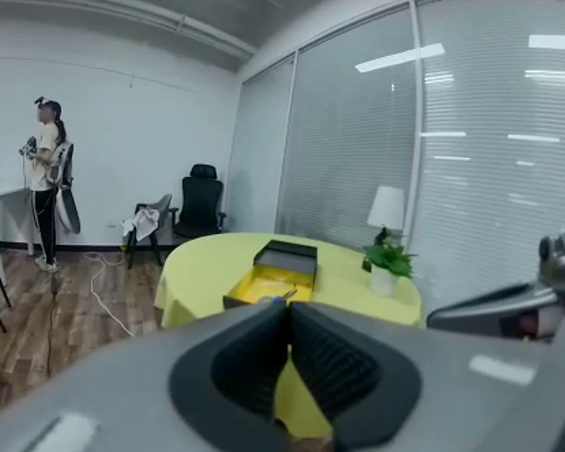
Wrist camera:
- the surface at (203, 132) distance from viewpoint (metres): 2.4
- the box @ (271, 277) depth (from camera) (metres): 0.7
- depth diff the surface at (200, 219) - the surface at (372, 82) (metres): 1.4
